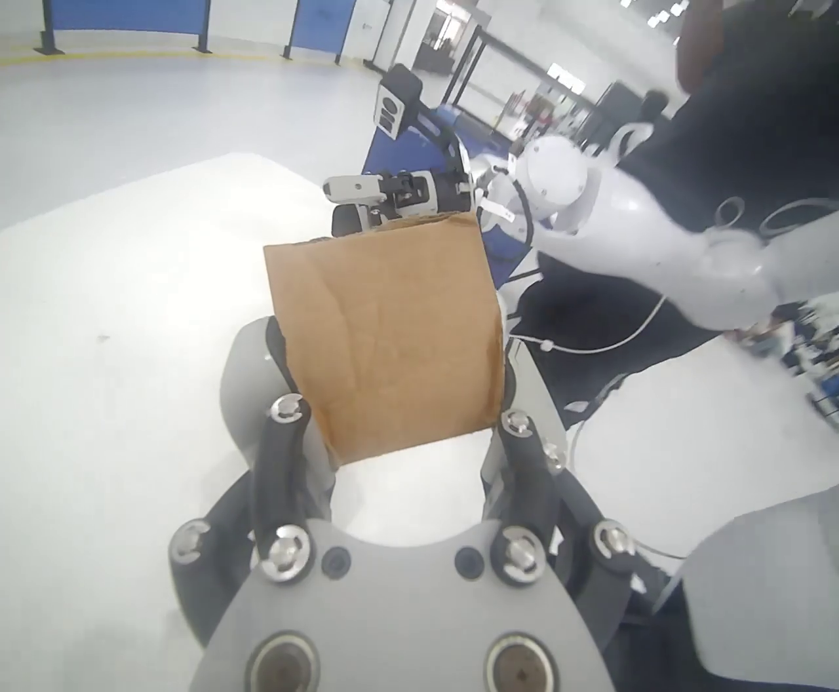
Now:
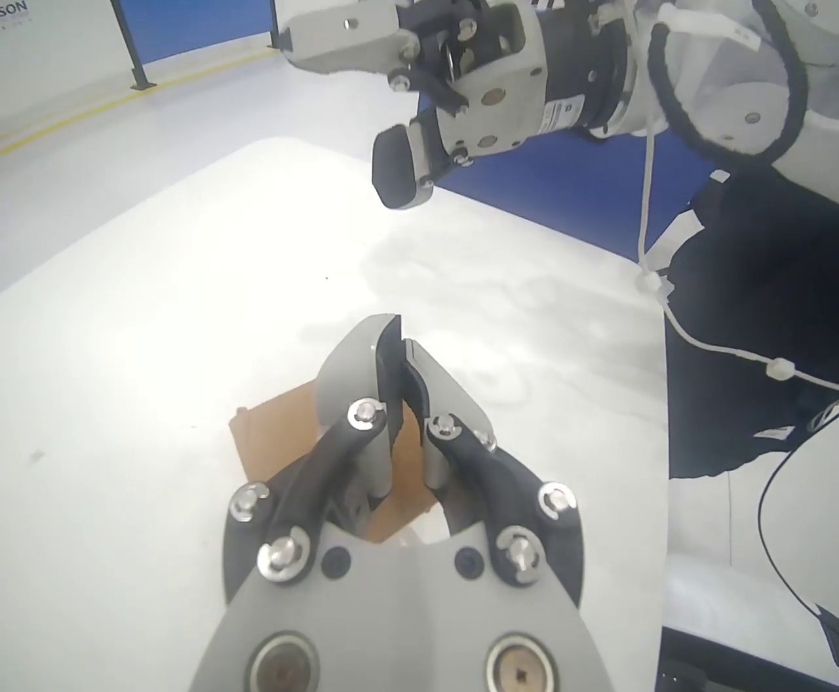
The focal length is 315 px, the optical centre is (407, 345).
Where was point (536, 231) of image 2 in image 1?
hidden
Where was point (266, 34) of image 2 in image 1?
[193, 36]
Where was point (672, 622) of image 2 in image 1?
hidden
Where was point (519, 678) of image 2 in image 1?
on the gripper
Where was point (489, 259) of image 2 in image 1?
hidden
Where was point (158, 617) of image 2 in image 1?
[218, 434]
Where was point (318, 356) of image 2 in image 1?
hidden
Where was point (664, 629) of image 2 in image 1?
hidden
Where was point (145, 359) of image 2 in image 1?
[176, 289]
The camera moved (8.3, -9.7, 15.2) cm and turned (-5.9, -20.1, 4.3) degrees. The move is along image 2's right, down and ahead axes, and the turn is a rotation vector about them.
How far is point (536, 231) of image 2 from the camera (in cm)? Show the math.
Same point in image 1: hidden, so can't triangulate
Estimated depth ≈ 40.1 cm
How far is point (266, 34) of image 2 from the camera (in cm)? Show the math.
Same point in image 1: (193, 36)
Lens distortion: too large to triangulate
Estimated depth ≈ 271.1 cm
